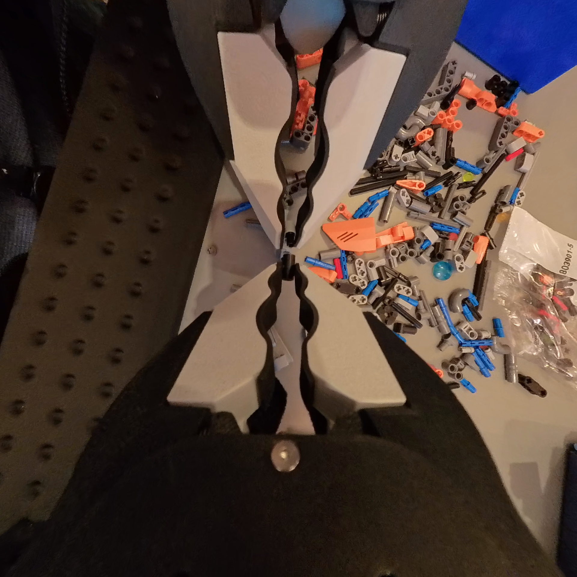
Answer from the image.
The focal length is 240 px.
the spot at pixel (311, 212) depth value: 5.2 inches
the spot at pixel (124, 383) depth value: 6.0 inches
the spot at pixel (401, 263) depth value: 7.7 inches
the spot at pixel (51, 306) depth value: 5.9 inches
